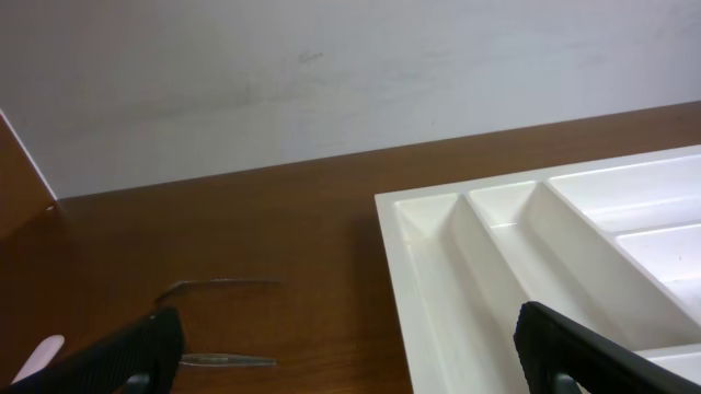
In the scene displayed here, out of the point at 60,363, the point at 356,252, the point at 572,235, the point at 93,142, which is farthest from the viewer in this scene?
the point at 93,142

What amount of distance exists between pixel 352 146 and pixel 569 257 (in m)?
0.380

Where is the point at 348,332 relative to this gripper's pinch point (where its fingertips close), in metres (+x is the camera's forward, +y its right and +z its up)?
(0.213, -0.002, -0.083)

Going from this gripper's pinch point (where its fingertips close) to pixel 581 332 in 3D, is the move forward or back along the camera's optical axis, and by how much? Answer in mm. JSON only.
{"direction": "back", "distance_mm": 22}

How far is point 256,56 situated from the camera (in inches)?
21.36

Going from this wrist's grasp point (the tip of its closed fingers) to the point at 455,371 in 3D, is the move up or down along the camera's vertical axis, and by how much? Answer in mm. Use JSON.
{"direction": "down", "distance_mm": 98}

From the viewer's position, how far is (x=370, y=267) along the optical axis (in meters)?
0.374

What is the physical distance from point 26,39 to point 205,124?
0.270m

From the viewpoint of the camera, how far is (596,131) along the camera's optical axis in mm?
556

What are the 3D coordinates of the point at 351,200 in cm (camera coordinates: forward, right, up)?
(49.2, -0.2, -0.4)

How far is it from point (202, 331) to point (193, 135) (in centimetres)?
37.5

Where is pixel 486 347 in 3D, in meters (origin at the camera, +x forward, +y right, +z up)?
(0.280, 0.107, -0.119)

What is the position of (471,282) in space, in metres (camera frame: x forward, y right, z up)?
(0.339, 0.114, -0.081)

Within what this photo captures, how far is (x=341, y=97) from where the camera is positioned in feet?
1.898

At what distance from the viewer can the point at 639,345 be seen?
0.260 metres

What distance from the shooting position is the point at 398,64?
55.7 cm

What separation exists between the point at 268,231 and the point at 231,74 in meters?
0.267

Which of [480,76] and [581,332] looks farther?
[480,76]

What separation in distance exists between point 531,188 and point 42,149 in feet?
2.485

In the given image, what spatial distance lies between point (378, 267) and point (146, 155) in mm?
476

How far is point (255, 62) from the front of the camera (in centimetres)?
54.8

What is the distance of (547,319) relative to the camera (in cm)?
8.2

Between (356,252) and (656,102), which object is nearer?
(356,252)

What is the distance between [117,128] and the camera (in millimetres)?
587

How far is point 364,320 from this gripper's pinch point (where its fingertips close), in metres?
0.234

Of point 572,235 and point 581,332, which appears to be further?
point 572,235

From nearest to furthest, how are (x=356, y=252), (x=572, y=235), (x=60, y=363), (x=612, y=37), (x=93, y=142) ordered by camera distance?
1. (x=60, y=363)
2. (x=572, y=235)
3. (x=356, y=252)
4. (x=612, y=37)
5. (x=93, y=142)
